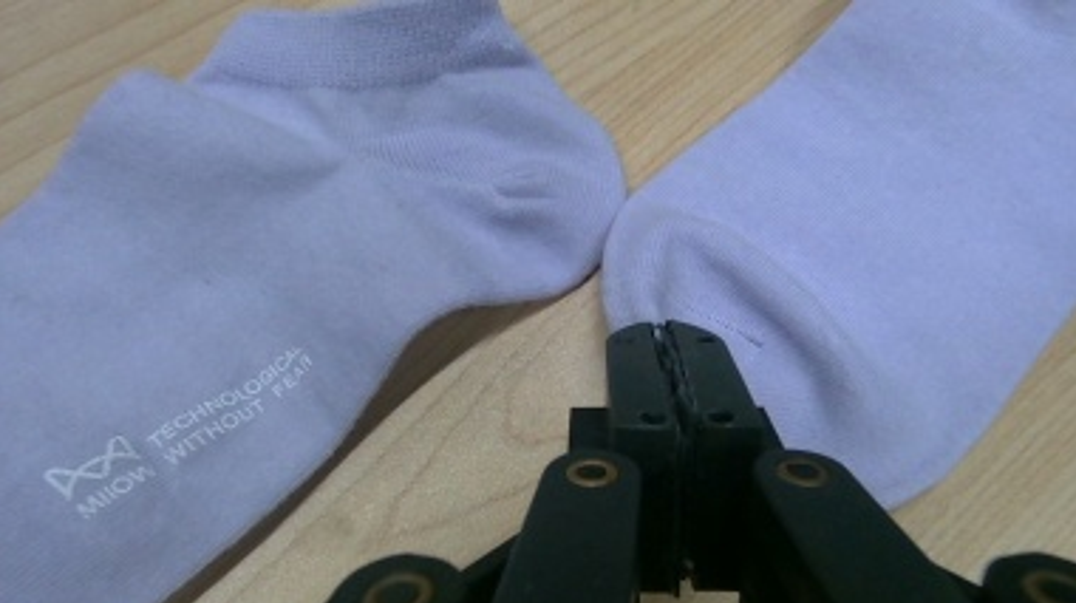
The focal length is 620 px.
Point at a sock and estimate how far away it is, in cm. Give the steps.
Pixel: (884, 230)
Edge pixels: (791, 71), (1071, 310)
Apparent size = √((1071 - 791)² + (310 - 71)²) = 368 px
True size ≈ 7.9 cm
Distance = focal length · true size / apparent size = 620 · 7.9 / 368 = 13.3 cm
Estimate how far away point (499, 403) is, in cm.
12.0
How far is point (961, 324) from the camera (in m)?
0.115
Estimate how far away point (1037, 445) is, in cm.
12.5
